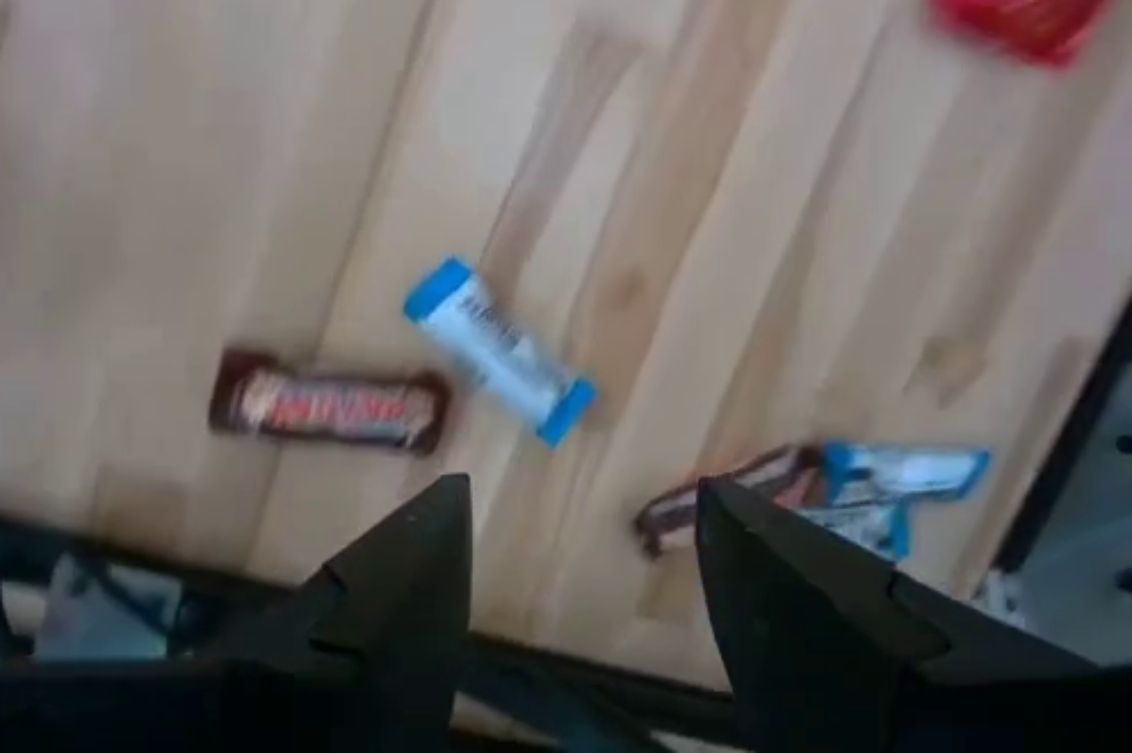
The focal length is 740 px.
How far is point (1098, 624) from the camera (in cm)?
148.8
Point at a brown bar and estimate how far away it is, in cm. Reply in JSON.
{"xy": [332, 405], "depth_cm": 30.2}
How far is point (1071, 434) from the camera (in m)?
0.390
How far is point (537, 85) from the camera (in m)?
0.307
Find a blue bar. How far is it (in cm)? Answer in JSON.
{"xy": [496, 354], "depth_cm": 30.9}
